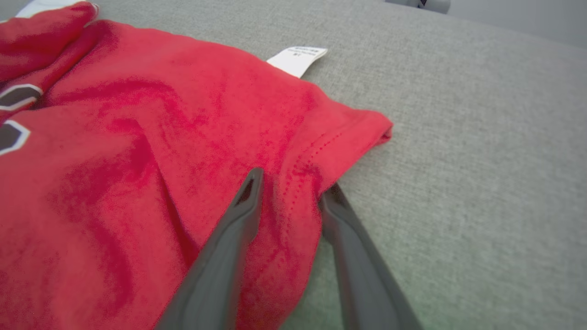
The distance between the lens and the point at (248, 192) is 9.3cm.
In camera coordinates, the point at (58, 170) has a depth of 10.1cm.
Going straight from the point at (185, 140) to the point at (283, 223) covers 6.7cm.
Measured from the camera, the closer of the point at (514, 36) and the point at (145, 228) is the point at (145, 228).
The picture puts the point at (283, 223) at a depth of 9.2cm.
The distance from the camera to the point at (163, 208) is 10.1cm.
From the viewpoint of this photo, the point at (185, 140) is 11.6cm away.
